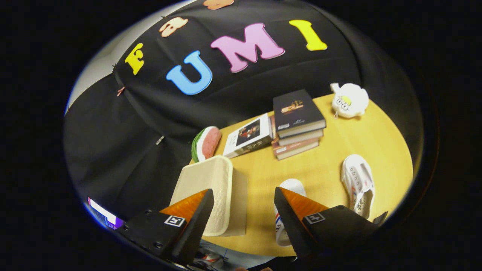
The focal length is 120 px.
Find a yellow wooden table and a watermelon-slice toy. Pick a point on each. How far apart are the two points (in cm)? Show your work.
Yellow wooden table: pixel (331, 165), depth ≈ 31.2 cm
Watermelon-slice toy: pixel (206, 143), depth ≈ 65.7 cm
Gap across the image ≈ 48.8 cm
Depth gap = 65.7 − 31.2 = 34.5 cm
Total distance = √(gap across the image² + depth gap²) = √(48.8² + 34.5²) = 59.8 cm
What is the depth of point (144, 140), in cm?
86.2
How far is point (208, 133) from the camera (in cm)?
69.7
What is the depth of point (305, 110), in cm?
39.1
